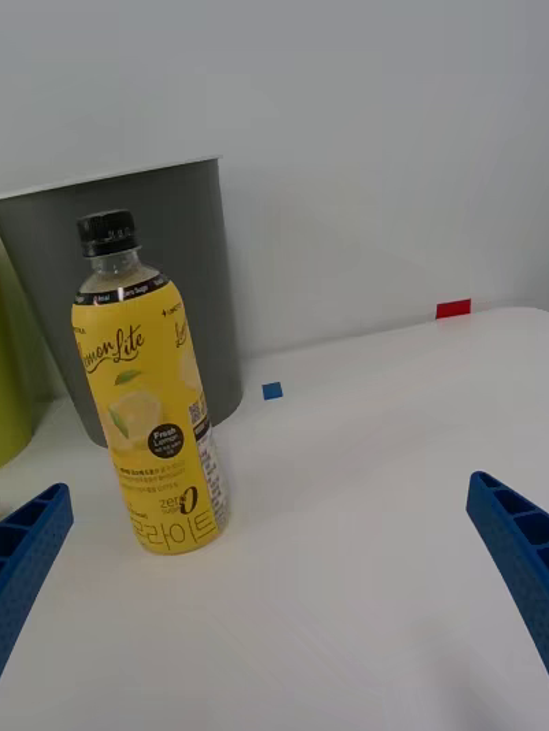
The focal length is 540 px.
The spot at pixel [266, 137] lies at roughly fifty-five centimetres from the camera.
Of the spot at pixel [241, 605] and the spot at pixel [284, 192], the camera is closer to the spot at pixel [241, 605].
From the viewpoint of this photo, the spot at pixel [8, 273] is fifty-five centimetres away.
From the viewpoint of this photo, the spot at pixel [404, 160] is fifty-seven centimetres away.
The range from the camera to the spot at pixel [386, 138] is fifty-six centimetres.
